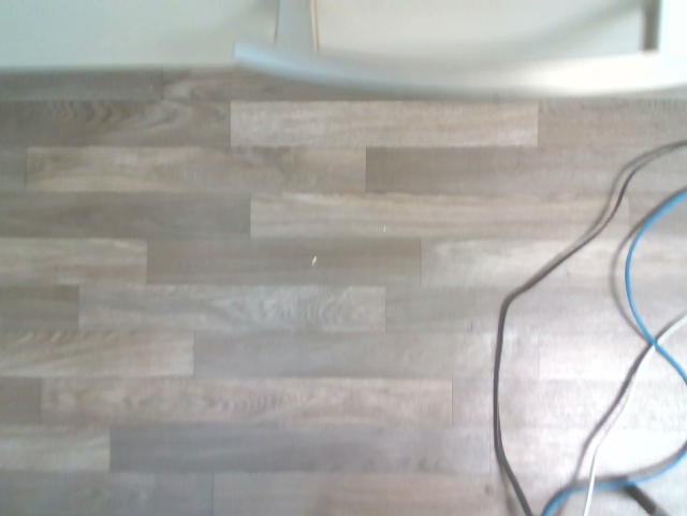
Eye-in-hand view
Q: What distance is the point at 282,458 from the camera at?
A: Roughly 93.7 cm.
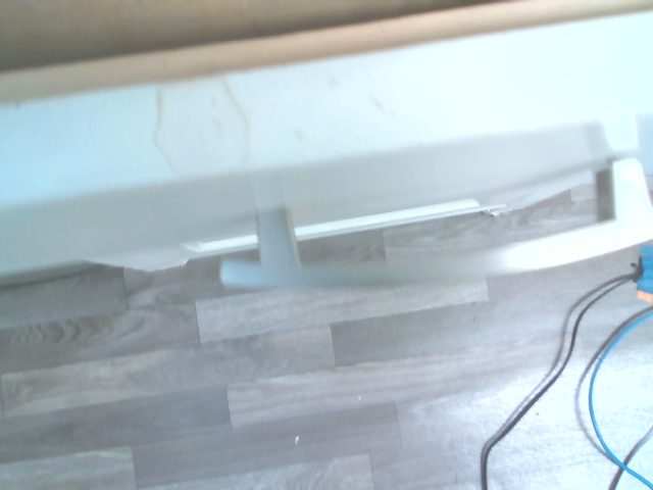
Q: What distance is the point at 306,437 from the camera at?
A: Roughly 92.9 cm.
